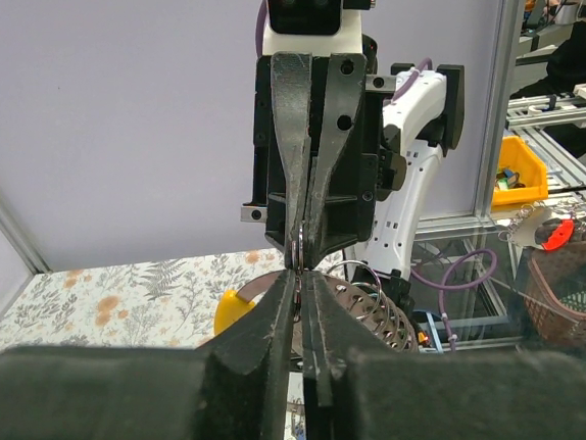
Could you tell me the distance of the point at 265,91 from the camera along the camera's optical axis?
0.715 feet

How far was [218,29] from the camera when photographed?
667 millimetres

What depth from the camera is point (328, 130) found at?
0.631 ft

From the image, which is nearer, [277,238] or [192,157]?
[277,238]

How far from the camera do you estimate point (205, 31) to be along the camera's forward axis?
2.198 ft

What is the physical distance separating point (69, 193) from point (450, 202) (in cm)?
81.3

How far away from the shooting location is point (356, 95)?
0.199 metres

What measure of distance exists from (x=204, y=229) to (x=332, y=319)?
833 millimetres

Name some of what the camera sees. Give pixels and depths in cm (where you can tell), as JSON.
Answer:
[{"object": "keyring", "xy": [370, 304]}, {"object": "key", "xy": [297, 257], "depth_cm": 15.1}]

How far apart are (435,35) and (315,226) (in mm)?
641

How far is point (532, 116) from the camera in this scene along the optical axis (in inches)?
45.24

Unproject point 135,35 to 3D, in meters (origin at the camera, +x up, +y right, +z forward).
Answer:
(0.310, -0.264, 0.675)

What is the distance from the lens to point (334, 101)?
19.9 centimetres

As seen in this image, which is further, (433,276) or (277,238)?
(433,276)

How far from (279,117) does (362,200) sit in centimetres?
6.5

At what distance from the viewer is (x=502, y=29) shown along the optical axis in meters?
0.636

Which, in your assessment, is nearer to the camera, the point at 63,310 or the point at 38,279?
the point at 63,310

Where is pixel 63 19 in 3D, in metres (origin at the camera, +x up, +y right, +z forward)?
(0.328, -0.375, 0.664)
